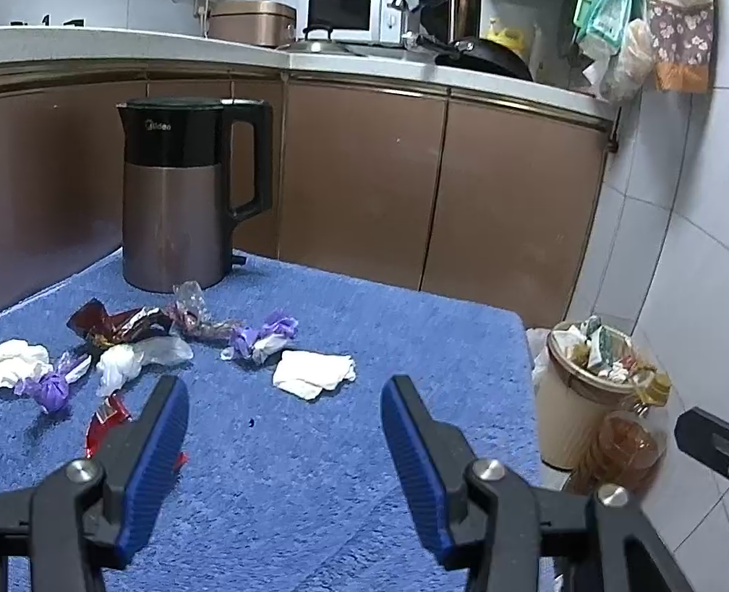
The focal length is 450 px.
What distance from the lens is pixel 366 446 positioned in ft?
1.140

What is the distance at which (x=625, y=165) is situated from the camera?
902 mm

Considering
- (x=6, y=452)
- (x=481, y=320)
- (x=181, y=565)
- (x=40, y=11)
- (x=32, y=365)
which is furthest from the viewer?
(x=40, y=11)

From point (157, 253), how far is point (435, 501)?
51.3 cm

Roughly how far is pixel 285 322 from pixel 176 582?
28.2 centimetres

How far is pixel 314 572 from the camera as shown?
0.236m

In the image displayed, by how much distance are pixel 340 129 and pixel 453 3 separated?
69.3cm

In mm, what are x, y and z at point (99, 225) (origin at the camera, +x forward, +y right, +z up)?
(565, -389, 101)

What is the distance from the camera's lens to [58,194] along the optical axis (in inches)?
18.50

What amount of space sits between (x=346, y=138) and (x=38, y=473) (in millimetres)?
1091

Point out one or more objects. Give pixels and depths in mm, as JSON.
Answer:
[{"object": "white wad", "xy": [17, 361], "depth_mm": 310}, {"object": "purple wrapper", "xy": [250, 337], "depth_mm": 415}, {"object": "dark brown wrapper", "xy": [115, 322], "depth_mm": 383}, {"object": "blue-covered table", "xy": [292, 504], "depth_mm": 283}, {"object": "brown electric kettle", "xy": [180, 201], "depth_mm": 488}, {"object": "white tissue", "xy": [314, 374], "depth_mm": 404}]

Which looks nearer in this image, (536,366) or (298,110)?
(536,366)

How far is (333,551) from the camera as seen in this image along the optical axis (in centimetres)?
25.2

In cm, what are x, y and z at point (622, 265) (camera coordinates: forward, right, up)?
(96.4, 64.5, 6.2)

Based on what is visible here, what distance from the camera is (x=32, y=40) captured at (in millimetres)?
340

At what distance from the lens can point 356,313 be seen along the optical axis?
548 mm

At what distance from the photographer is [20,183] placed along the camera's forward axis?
400 mm

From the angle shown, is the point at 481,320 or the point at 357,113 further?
the point at 357,113
